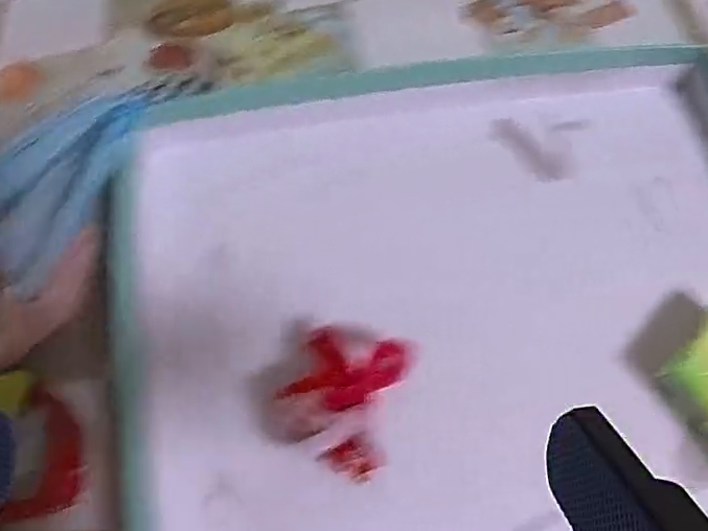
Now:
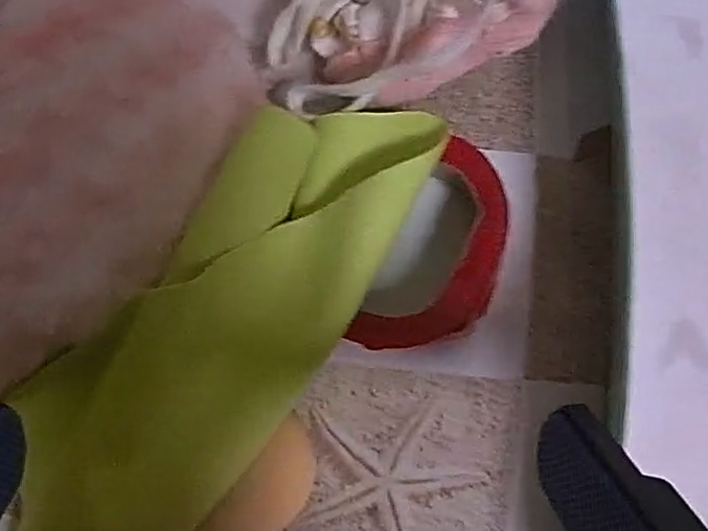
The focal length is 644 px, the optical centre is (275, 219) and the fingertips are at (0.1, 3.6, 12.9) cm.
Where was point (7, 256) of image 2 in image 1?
out of view
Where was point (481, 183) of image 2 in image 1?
[56, 412]
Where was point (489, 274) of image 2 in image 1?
[77, 467]
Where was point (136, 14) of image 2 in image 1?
out of view
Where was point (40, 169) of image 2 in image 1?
out of view
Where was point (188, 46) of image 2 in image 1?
out of view
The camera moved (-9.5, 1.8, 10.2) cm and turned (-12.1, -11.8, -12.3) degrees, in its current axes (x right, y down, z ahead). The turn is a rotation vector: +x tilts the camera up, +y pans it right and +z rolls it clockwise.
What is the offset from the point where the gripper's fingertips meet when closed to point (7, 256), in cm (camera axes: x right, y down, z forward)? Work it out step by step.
Match in image 1: out of view, so can't triangulate
Depth ≈ 11.2 cm
Right of the camera ≈ -5.0 cm
Down from the camera ≈ 0.7 cm
From the fingertips = (right, down, depth) − fingertips = (-5.0, 0.7, 11.2) − (0.1, 3.6, 12.9) = (-5.1, -2.9, -1.7) cm
If I closed now, would that point be between the fingertips? no
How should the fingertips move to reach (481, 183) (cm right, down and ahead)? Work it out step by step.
Match in image 1: (56, 412)
Lens distortion: too large to triangulate
Depth ≈ 15.1 cm
Right of the camera ≈ 5.0 cm
Down from the camera ≈ -0.9 cm
From the fingertips = (right, down, depth) − fingertips = (5.0, -0.9, 15.1) − (0.1, 3.6, 12.9) = (4.9, -4.5, 2.2) cm
If I closed now, would that point be between the fingertips? no
